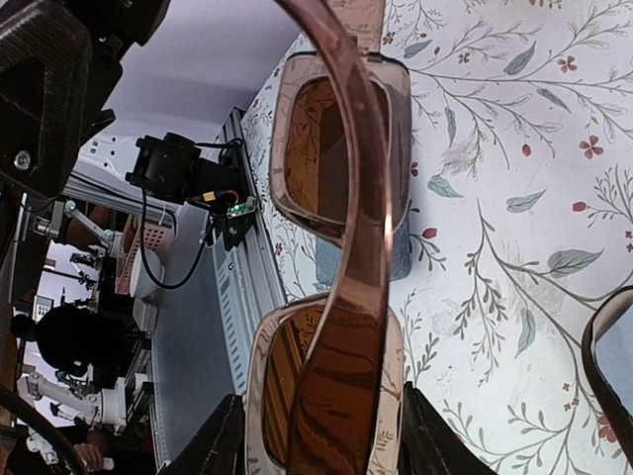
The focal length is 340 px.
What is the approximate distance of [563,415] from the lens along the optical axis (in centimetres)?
12.1

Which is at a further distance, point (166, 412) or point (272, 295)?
point (166, 412)

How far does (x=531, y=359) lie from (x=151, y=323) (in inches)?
29.30

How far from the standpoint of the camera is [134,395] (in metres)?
0.694

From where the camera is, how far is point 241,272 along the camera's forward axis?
408 mm

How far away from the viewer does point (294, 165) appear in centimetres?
9.9

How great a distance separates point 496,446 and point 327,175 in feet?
0.557

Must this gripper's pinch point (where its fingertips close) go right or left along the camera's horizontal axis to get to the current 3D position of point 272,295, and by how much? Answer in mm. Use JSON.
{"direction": "left", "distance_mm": 49}

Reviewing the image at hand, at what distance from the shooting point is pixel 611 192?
0.422 ft

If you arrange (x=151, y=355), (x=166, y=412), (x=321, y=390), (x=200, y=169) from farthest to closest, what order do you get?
(x=151, y=355), (x=166, y=412), (x=200, y=169), (x=321, y=390)

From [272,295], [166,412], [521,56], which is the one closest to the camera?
[521,56]

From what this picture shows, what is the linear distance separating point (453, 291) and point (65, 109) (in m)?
0.207

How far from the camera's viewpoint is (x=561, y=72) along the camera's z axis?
0.521 ft

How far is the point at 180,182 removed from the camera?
0.408 meters

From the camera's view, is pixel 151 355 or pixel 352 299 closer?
pixel 352 299

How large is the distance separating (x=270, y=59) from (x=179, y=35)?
6.89 inches

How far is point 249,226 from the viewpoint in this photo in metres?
0.421

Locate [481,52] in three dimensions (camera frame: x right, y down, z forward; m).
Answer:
(0.124, -0.139, 0.211)

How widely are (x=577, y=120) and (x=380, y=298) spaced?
175mm

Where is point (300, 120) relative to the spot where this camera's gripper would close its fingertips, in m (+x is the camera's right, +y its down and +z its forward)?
(-0.007, -0.088, 0.007)

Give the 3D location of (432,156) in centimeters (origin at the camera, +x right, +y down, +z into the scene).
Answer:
(8.3, -5.7, 23.0)

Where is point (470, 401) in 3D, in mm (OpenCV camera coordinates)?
(87, 95, 164)

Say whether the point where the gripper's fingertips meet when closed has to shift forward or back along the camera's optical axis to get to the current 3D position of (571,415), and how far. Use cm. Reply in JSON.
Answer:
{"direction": "forward", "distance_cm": 2.5}

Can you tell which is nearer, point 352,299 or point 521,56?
point 352,299

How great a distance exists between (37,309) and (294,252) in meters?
3.655

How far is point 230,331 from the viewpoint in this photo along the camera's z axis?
0.394 metres

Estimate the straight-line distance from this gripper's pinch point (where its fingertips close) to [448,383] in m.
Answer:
0.120
